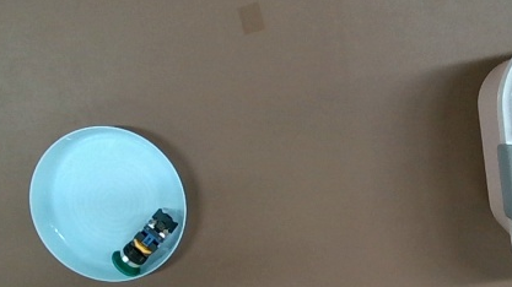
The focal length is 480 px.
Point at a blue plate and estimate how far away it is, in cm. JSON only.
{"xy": [102, 180], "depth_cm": 56.5}
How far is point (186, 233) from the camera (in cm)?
57.2
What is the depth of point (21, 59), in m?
0.547
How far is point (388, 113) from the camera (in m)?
0.535
